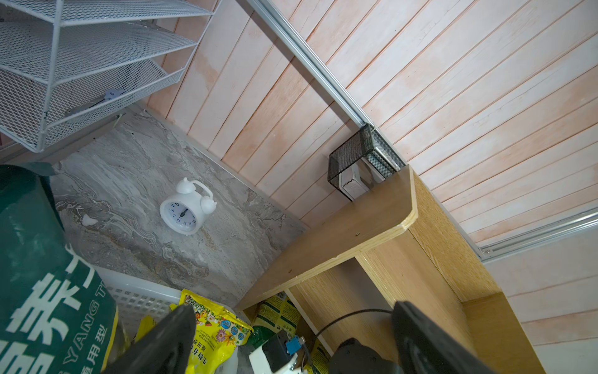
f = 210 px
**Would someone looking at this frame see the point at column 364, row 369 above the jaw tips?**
No.

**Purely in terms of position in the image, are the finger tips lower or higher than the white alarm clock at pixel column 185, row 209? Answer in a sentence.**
The finger tips are lower in the image.

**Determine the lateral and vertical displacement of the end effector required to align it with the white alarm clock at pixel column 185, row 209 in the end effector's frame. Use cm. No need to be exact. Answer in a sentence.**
Aligning the claw with the white alarm clock at pixel column 185, row 209 in the end effector's frame takes 22 cm to the left and 13 cm down.

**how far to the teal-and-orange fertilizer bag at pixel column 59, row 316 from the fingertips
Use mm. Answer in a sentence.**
Distance from the claw tips to the teal-and-orange fertilizer bag at pixel column 59, row 316 is estimated at 175 mm.

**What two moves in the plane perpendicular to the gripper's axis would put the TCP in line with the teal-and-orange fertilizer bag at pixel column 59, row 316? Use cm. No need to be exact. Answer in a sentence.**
In the gripper frame, pointing the fingers straight at the teal-and-orange fertilizer bag at pixel column 59, row 316 calls for a shift of 16 cm to the left and 5 cm down.

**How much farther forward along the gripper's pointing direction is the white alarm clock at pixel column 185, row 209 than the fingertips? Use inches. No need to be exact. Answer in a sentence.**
The forward offset of the white alarm clock at pixel column 185, row 209 from the gripper's fingertips along the approach axis is 12 in.

